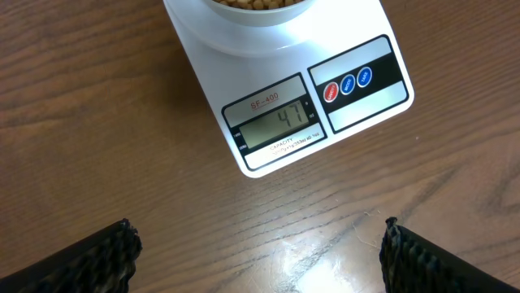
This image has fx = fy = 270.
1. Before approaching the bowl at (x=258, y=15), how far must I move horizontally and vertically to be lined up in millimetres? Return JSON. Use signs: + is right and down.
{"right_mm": -1, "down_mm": -73}
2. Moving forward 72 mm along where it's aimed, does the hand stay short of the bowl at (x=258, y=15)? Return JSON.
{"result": true}
